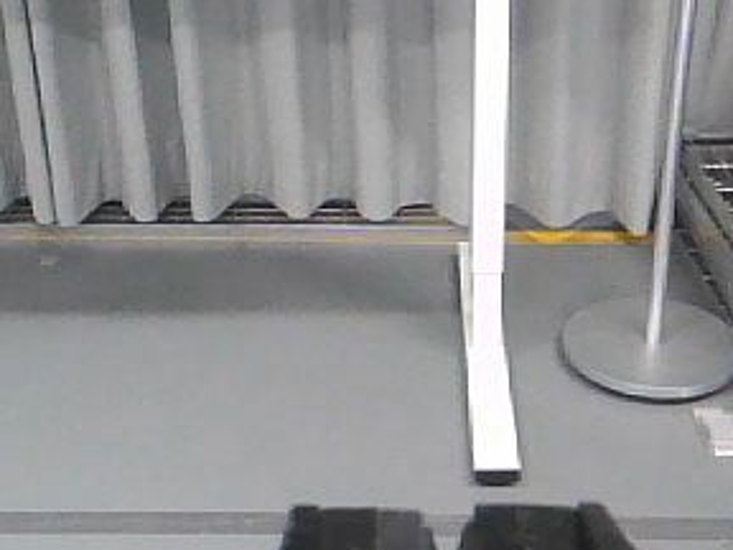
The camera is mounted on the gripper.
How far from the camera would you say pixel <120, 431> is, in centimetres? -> 178.5 centimetres
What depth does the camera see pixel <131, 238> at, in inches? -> 91.4 inches
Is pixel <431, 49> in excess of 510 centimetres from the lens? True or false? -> false
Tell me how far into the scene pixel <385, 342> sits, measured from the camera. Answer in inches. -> 78.5 inches
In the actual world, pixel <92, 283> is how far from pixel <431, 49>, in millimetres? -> 709 millimetres
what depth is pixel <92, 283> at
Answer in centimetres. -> 218.2 centimetres
